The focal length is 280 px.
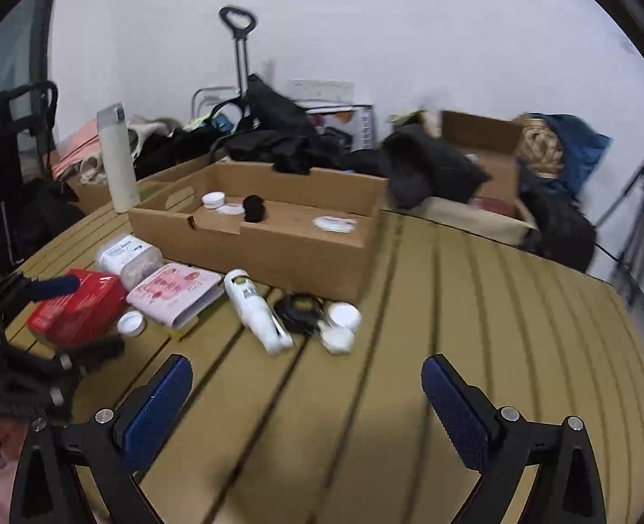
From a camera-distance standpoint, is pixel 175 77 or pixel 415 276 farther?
pixel 175 77

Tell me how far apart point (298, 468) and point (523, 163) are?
893mm

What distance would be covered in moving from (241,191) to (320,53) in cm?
72.3

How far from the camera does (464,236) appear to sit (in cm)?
41.9

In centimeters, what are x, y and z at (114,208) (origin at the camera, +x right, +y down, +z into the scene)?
(-43.6, -12.1, 45.7)

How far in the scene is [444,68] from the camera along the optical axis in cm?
68.6

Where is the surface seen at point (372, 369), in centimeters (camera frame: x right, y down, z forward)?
(4.3, 8.9, 21.8)

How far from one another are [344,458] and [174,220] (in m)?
0.294

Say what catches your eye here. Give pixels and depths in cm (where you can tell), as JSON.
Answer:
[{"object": "black fuzzy ball", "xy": [253, 208], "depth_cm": 39.8}, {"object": "black cord", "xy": [295, 309]}, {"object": "open cardboard box", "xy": [266, 244], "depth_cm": 26.4}]

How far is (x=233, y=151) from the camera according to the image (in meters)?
0.649

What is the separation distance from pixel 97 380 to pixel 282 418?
17.8 cm

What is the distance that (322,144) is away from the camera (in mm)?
809

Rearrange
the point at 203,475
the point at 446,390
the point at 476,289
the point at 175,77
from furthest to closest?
the point at 175,77, the point at 476,289, the point at 203,475, the point at 446,390

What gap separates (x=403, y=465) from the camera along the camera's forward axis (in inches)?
5.82

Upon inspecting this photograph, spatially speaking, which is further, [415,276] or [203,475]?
[415,276]

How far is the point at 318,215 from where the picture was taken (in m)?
0.432

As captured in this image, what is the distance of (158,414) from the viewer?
0.070 m

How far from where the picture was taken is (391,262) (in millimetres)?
347
